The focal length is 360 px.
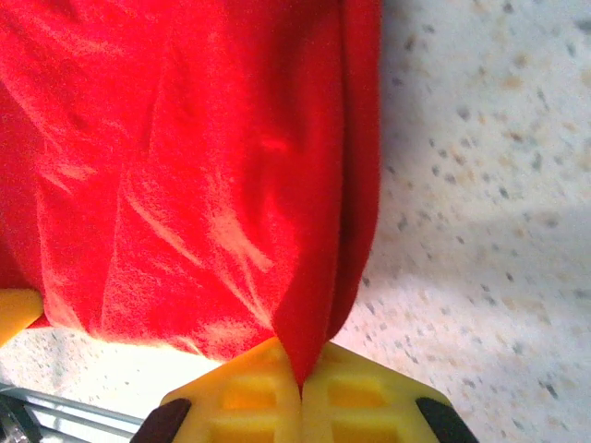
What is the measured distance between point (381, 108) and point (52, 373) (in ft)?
1.079

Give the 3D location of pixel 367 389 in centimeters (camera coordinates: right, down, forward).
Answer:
(1.4, 3.2, 7.1)

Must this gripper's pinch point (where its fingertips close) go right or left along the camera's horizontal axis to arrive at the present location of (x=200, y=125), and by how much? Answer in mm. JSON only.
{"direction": "left", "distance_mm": 31}

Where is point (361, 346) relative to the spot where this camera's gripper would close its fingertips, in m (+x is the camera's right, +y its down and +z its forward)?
(0.022, 0.009, 0.036)

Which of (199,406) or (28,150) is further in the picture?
(28,150)

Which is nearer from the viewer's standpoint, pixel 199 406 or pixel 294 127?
pixel 199 406

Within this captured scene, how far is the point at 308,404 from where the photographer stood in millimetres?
61

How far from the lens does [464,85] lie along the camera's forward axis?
0.277ft

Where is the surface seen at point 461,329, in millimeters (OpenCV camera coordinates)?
(50, 31, 108)

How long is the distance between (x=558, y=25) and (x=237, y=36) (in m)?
0.072

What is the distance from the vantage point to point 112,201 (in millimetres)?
150

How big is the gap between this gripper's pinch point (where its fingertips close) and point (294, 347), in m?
0.009

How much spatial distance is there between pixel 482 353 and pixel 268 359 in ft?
0.228

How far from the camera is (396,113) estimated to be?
0.094 meters

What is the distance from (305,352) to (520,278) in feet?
0.199

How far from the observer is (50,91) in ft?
0.455

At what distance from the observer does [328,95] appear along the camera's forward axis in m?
0.091

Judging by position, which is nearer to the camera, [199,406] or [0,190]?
[199,406]

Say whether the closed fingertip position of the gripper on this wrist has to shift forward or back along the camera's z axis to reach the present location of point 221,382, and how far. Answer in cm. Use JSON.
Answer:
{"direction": "back", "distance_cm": 2.4}

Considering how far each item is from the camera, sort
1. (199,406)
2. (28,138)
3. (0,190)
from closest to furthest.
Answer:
(199,406), (28,138), (0,190)

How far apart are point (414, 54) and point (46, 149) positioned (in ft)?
0.498

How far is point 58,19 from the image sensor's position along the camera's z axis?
0.125m

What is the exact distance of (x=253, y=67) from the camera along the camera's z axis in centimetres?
9.4

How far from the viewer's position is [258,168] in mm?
102

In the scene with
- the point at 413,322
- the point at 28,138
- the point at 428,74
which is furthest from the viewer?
the point at 28,138

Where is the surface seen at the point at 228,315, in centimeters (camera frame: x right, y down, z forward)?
(-2.5, 3.3, 13.1)

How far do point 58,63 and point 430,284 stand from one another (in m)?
0.153
